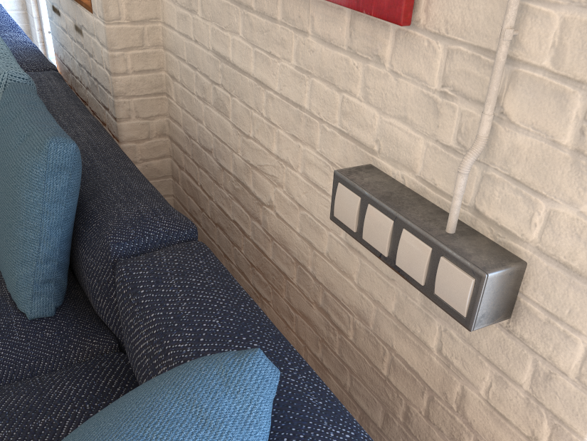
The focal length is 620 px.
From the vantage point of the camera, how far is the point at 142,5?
2.05 meters

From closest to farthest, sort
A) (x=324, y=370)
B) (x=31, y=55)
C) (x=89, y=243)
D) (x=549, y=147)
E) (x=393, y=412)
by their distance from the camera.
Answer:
1. (x=549, y=147)
2. (x=393, y=412)
3. (x=89, y=243)
4. (x=324, y=370)
5. (x=31, y=55)

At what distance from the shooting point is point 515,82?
0.87 meters

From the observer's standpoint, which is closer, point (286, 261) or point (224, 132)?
point (286, 261)

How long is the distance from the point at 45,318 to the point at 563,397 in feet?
3.71

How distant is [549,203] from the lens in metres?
0.84

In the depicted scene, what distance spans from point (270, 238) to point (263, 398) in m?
0.84

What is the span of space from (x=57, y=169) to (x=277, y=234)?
0.55m

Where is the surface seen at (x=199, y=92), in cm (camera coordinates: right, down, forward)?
(-27, -37, 191)

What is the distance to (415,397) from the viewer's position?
3.89 feet

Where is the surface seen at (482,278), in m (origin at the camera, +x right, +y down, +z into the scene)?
(0.26, 0.08, 0.86)

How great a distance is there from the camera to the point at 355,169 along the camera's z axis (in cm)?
117

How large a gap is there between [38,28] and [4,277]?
325 centimetres

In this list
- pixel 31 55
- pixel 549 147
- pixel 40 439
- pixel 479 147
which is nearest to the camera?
pixel 549 147

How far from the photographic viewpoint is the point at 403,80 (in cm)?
108

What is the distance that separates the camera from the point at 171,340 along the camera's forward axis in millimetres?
1073

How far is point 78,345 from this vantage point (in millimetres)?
1408

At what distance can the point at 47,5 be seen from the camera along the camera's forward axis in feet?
9.12

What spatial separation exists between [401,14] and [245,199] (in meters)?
0.84

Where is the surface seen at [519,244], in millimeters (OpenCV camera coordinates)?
(326, 35, 898)

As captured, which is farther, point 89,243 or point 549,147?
point 89,243

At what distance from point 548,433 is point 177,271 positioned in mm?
737

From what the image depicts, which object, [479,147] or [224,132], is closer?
[479,147]
